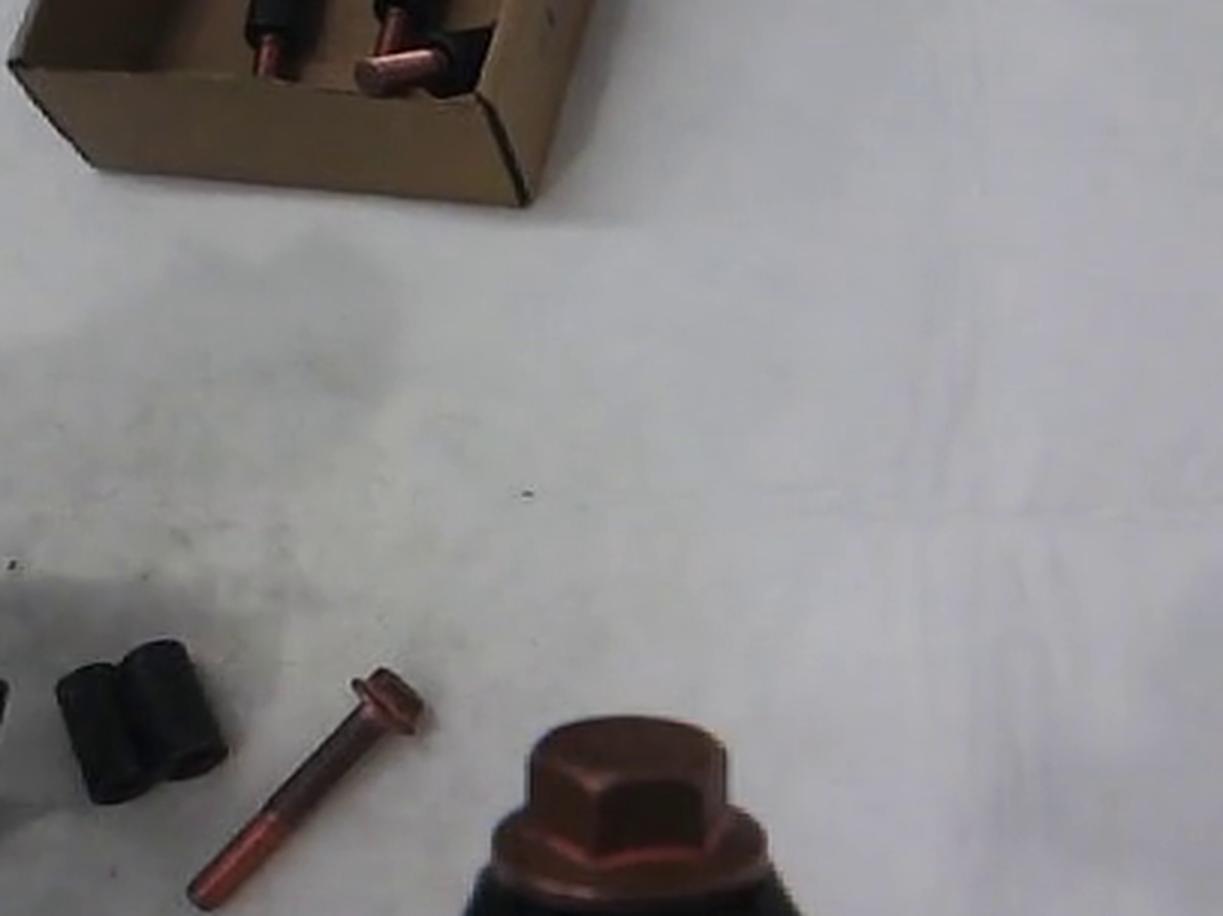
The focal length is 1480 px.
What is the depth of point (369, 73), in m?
0.41
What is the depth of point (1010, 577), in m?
0.37
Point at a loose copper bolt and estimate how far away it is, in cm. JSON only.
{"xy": [302, 790], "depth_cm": 37.6}
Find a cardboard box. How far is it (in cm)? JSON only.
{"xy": [272, 122], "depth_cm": 43.0}
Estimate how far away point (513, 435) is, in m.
0.41
